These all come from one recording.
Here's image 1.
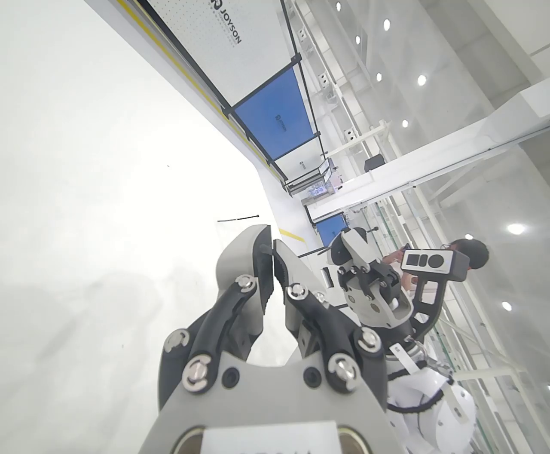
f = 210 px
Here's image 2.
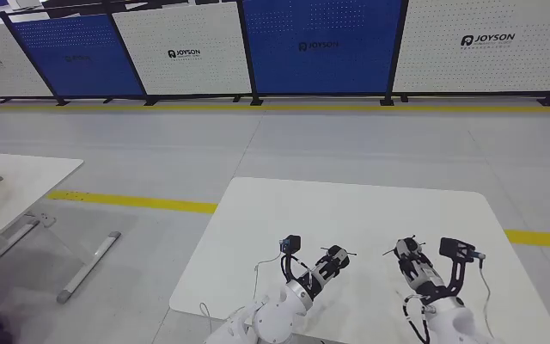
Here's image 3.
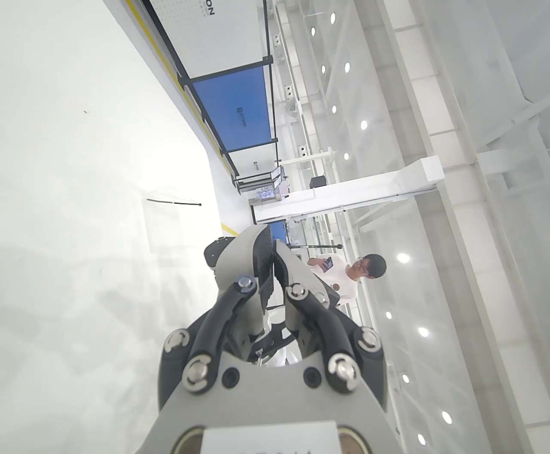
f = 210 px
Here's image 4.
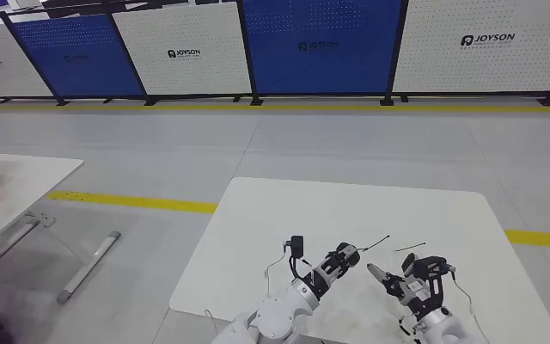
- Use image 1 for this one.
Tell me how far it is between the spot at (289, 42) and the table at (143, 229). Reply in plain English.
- Approximately 240.6 cm.
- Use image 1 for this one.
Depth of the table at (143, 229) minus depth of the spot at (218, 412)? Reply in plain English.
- That's about 16.4 cm.
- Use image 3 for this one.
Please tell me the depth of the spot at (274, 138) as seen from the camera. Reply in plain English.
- Maybe 309.8 cm.
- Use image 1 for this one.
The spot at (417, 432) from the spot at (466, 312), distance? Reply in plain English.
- About 487.1 cm, straight-line.
